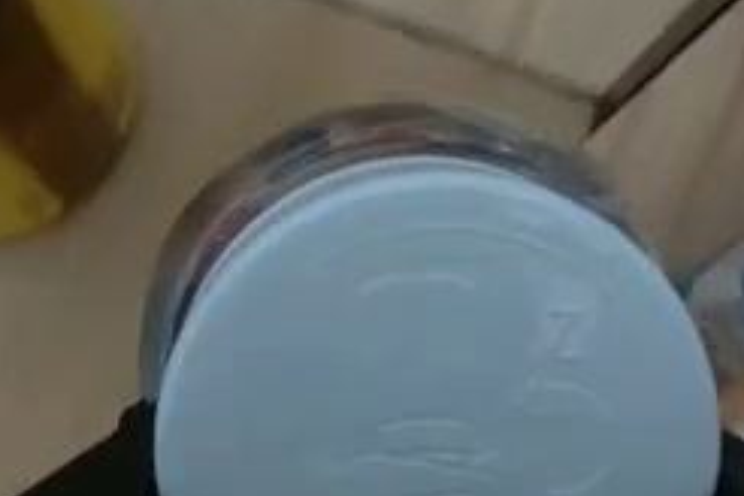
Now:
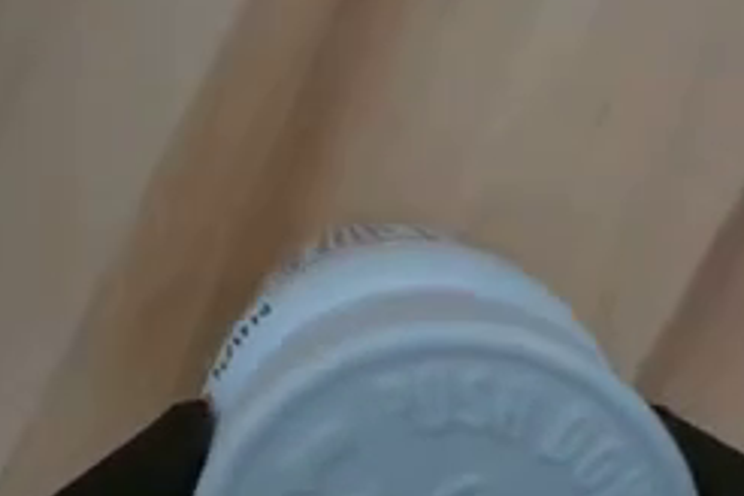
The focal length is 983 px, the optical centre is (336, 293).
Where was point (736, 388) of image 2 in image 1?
out of view
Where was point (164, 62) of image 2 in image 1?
out of view
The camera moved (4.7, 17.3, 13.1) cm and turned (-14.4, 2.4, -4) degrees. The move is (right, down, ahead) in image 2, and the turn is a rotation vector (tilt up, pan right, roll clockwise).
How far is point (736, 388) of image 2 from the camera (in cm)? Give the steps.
Same point in image 1: out of view, so can't triangulate
Depth by eye ≈ 18.0 cm
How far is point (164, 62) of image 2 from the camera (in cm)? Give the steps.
Same point in image 1: out of view, so can't triangulate
Depth by eye ≈ 16.4 cm
